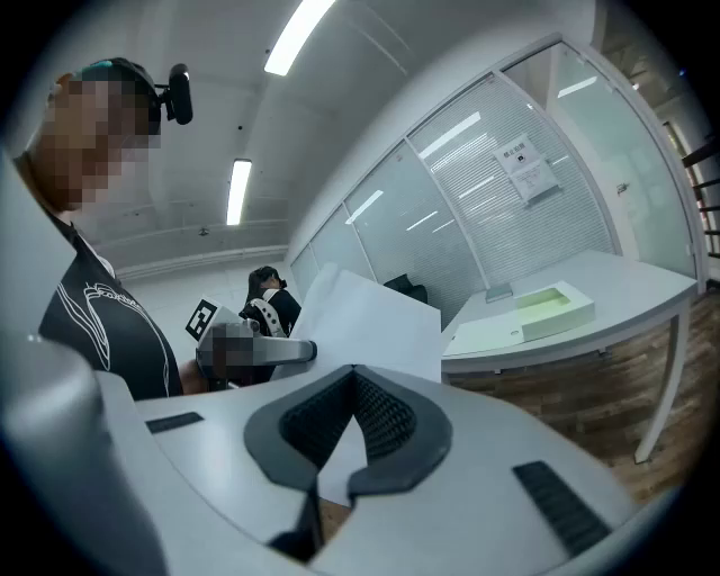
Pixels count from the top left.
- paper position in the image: (371,327)
